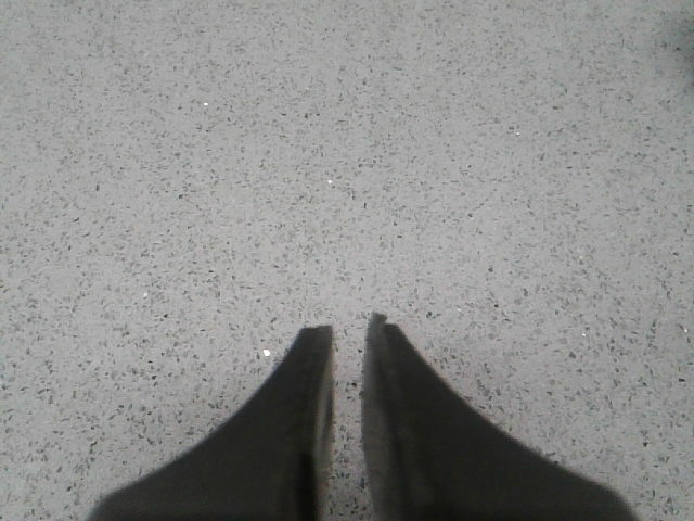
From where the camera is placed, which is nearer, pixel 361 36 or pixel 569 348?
pixel 569 348

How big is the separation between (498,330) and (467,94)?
5.89 inches

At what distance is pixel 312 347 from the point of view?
4.16 inches

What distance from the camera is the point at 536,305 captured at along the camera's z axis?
26.4 cm

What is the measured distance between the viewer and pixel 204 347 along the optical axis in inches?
10.18

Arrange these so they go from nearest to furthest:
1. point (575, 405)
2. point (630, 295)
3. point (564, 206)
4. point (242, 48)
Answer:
1. point (575, 405)
2. point (630, 295)
3. point (564, 206)
4. point (242, 48)

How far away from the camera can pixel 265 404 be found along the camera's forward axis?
84mm

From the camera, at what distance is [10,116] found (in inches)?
13.04

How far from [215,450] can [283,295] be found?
201mm

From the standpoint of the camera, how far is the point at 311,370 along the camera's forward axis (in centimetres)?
9.6

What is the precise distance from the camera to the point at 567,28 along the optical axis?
35.2 centimetres

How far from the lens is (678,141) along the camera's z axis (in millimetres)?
307

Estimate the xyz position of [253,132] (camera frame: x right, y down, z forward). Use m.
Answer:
(-0.057, -0.062, 0.319)

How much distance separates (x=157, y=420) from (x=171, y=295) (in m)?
0.06

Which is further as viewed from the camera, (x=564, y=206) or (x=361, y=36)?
(x=361, y=36)

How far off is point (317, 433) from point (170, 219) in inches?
9.07

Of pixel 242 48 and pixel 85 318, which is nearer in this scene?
pixel 85 318

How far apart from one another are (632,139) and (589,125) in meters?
0.03

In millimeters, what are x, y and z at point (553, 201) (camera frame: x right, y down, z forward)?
(112, -19, 291)

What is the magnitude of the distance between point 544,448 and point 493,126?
0.18 meters

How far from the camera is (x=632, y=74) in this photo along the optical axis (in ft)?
1.09

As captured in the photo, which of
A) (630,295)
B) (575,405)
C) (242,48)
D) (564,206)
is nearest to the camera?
(575,405)

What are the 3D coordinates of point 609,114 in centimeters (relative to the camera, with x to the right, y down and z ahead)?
(15.5, -7.2, 31.7)
